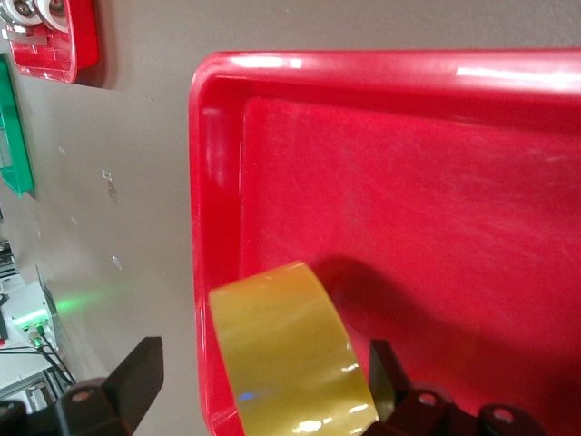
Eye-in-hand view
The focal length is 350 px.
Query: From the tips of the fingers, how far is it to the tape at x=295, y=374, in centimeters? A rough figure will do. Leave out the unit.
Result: 3
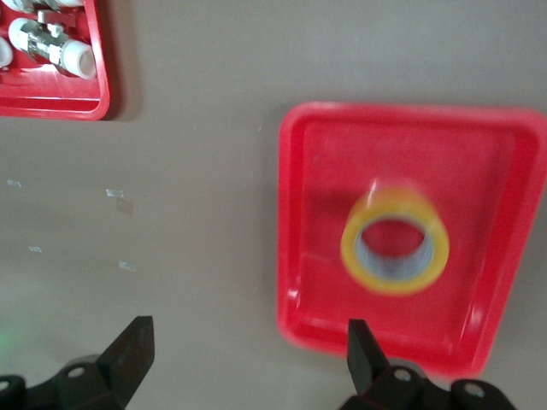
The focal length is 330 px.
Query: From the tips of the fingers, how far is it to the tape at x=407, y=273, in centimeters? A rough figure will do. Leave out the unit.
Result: 26
